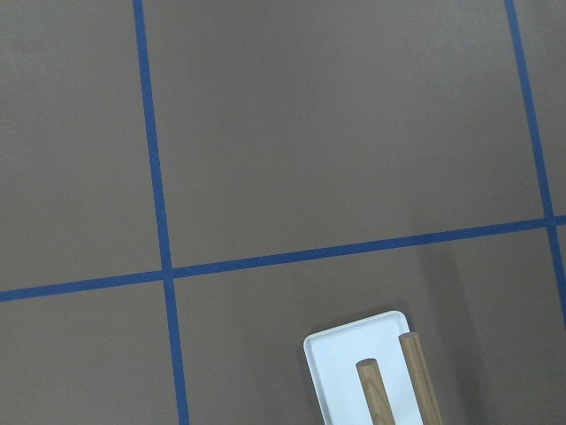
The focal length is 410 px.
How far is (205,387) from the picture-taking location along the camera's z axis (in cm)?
40.3

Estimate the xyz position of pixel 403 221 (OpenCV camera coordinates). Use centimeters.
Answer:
(12.4, 0.7, 42.4)

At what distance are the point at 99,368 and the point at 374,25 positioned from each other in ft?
1.477

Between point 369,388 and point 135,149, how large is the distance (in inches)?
12.29

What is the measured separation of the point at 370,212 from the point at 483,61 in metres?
0.205

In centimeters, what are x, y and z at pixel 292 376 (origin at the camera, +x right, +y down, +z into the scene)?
(0.9, 16.0, 40.7)

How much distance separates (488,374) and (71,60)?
0.534 meters

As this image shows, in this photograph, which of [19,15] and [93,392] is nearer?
[93,392]

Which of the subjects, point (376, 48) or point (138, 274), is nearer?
point (138, 274)

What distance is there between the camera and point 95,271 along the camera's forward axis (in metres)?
0.408

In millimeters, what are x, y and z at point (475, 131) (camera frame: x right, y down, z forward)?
(203, -88, 435)

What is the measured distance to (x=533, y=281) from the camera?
0.424 meters

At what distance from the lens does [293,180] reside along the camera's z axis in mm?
423

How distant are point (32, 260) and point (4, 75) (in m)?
0.193

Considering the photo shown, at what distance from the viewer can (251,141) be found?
0.425 m

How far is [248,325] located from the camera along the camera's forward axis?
40.9 centimetres

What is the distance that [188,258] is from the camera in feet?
1.354

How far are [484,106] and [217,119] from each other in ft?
0.928

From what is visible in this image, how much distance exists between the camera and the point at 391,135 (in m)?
0.431

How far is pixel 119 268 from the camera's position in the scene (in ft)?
1.342
